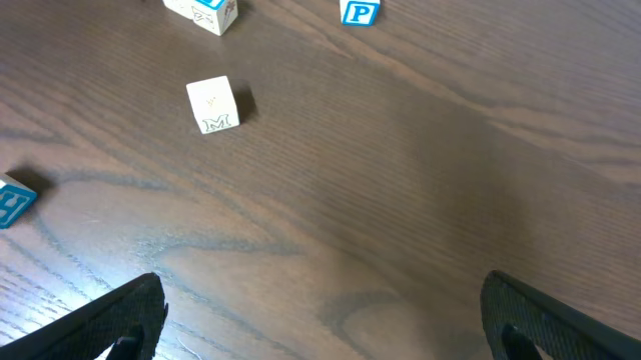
from the fingertips, is the cube located at (223, 14) under 50 centimeters away
Reply YES or NO.
YES.

Sideways move to line up with the block located at (210, 93), please.
8.0 centimeters left.

How far forward, along the gripper's axis, is the block located at (210, 93) from the tips of the jaws?
17.1 centimeters.

vertical offset, wrist-cam image, gripper line to the block located at (210, 93)
2.9 centimeters up.

